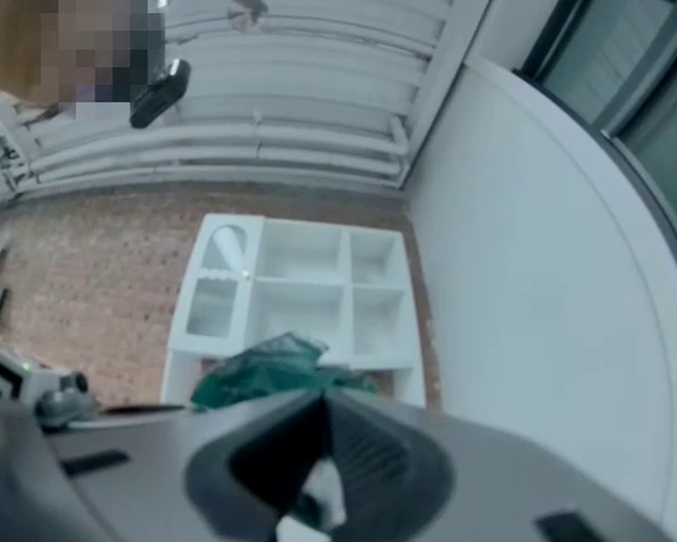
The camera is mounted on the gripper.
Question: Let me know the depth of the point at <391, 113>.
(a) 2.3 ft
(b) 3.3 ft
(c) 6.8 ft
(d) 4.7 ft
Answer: (d)

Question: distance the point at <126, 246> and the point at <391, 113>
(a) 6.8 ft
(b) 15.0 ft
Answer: (a)

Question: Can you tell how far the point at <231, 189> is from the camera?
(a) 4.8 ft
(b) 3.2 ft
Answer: (a)

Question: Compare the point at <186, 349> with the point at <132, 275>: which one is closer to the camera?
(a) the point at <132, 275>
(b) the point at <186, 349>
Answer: (b)

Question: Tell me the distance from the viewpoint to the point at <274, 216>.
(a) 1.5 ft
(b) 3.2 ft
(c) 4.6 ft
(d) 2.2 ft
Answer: (c)

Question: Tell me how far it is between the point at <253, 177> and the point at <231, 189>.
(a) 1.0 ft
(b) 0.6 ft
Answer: (b)

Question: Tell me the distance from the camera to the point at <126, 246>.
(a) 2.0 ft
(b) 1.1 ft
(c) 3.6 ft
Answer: (c)

